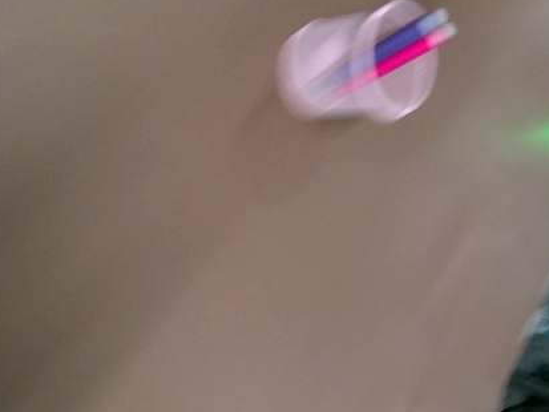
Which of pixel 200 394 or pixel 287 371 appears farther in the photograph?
pixel 287 371

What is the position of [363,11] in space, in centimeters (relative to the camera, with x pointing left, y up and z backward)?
(-9.3, 19.9, -53.9)

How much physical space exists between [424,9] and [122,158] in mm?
404

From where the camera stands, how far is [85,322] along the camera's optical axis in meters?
0.383

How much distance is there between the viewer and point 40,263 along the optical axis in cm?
36.2

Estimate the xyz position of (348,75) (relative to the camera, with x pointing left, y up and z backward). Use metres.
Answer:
(-0.062, 0.107, -0.430)

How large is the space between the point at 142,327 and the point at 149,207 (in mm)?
94

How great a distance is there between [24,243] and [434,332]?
0.528 m

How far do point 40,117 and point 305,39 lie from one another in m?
0.227

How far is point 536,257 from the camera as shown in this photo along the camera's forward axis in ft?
2.921

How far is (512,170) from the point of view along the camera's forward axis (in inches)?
31.15

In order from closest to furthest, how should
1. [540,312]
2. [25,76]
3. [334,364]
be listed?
[25,76] < [334,364] < [540,312]

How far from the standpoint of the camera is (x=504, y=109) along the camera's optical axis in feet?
2.474

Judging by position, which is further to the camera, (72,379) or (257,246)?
(257,246)

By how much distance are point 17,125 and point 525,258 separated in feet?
2.635

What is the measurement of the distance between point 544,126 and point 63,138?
0.781 metres

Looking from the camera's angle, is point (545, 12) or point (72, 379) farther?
point (545, 12)

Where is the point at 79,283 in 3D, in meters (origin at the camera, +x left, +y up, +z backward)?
(0.137, -0.056, -0.379)

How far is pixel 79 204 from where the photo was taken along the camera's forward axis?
37.6 cm

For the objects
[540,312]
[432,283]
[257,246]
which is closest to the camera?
[257,246]

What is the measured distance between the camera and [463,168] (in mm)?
694

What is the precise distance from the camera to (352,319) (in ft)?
1.878

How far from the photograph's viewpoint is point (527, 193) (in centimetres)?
83.7
